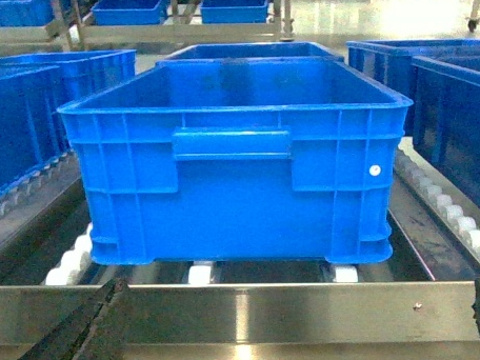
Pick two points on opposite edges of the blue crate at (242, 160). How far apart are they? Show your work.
Actual span: about 28.8 cm
Edge pixels: (80, 161), (393, 160)
Span in pixels = sqrt((393 - 80)^2 + (161 - 160)^2) = 313 px
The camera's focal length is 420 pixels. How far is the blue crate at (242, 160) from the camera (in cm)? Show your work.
Depth = focal length * actual span / span in pixels = 420 * 28.8 / 313 = 38.6 cm
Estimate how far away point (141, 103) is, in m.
0.61
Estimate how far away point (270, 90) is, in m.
0.77
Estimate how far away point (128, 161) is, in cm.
38.6
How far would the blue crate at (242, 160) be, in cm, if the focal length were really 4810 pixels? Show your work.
Depth = focal length * actual span / span in pixels = 4810 * 28.8 / 313 = 442.6 cm
